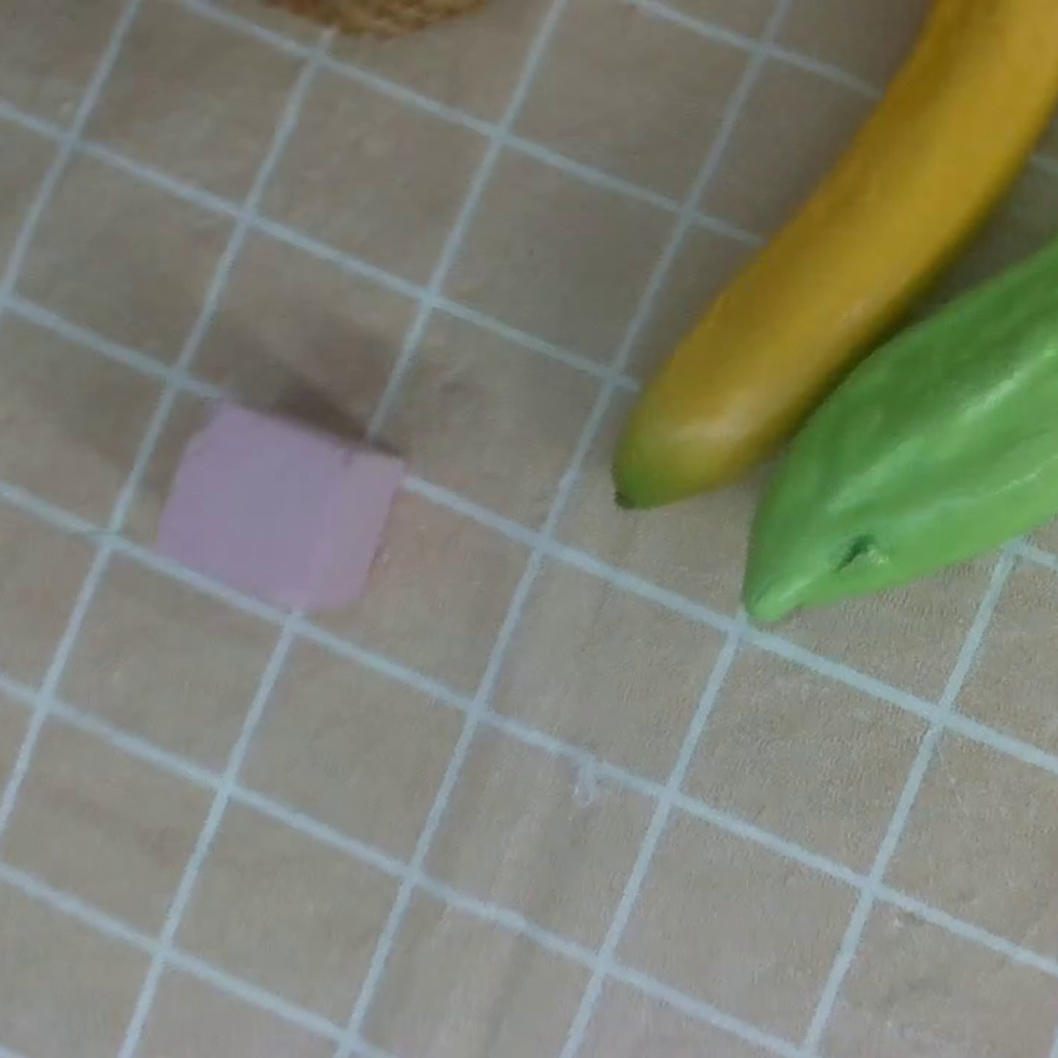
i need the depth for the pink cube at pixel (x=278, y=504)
approximately 281 millimeters
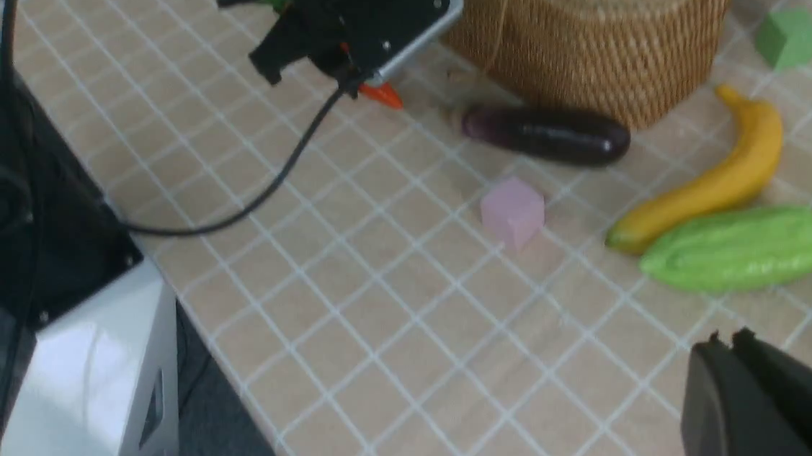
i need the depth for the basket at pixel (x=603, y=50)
approximately 471 millimeters
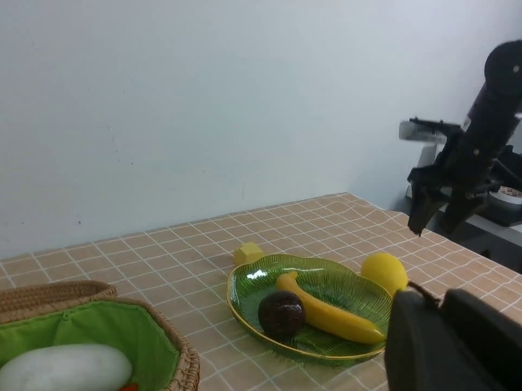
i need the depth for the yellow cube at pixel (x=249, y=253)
approximately 835 millimeters
